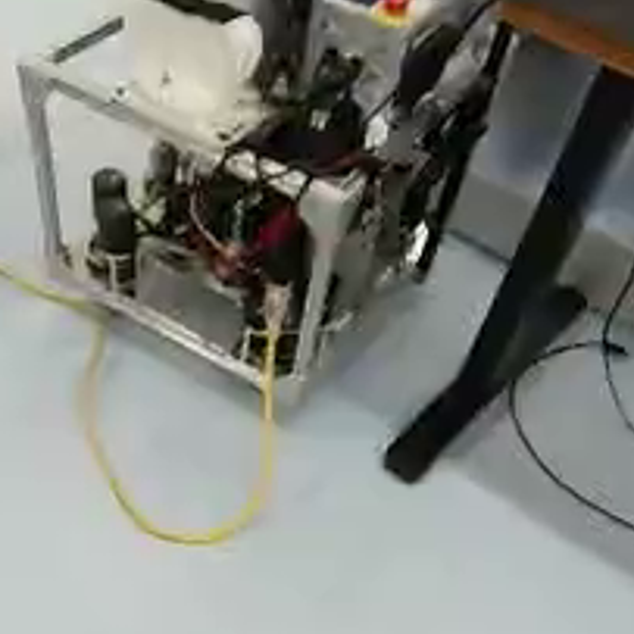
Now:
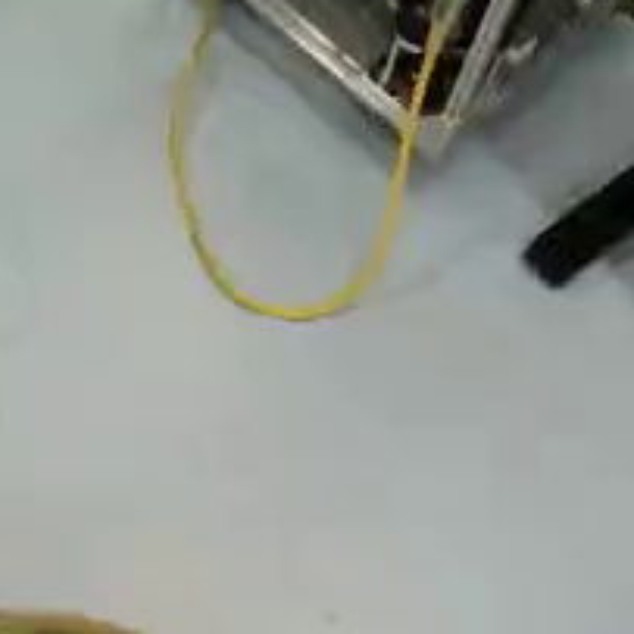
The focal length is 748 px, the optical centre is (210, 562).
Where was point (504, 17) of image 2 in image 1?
[319, 307]
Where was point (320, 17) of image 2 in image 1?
[187, 318]
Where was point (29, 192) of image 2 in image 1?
out of view
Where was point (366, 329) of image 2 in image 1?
[266, 541]
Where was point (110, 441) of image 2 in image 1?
out of view
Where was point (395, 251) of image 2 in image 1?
[277, 477]
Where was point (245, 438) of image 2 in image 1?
out of view
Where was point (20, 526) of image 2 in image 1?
out of view
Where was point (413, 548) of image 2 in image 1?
out of view
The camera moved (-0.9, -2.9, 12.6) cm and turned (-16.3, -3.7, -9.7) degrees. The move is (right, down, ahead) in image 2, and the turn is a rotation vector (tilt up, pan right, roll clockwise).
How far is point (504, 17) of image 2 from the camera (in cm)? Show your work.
In image 1: (319, 307)
Lens distortion: too large to triangulate
Estimated depth ≈ 72.2 cm
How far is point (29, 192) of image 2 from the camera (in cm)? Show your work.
In image 1: out of view, so can't triangulate
Estimated depth ≈ 93.1 cm
